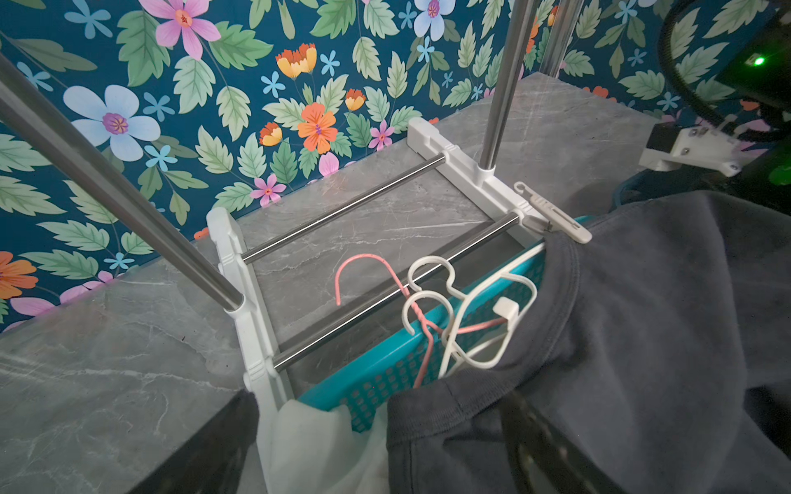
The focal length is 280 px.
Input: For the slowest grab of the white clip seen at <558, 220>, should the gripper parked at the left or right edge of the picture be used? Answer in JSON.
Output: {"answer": "left"}
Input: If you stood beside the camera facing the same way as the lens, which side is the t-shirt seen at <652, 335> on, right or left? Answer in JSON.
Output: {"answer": "right"}
